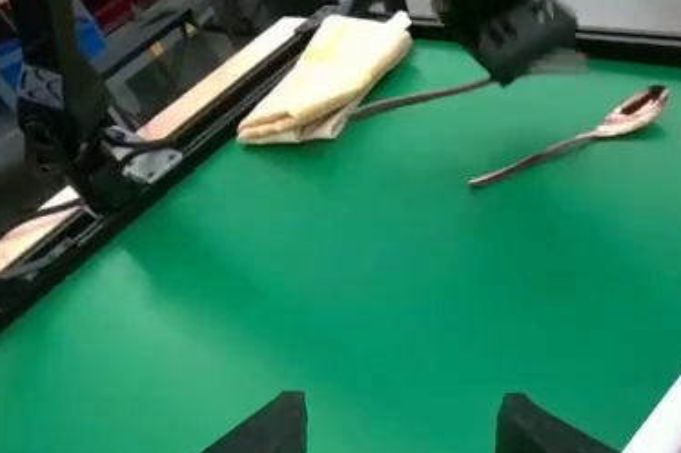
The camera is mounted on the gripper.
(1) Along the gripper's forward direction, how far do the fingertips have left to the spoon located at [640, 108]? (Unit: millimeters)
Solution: 385 mm
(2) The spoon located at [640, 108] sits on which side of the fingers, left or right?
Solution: right
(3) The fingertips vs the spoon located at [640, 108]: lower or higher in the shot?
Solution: lower
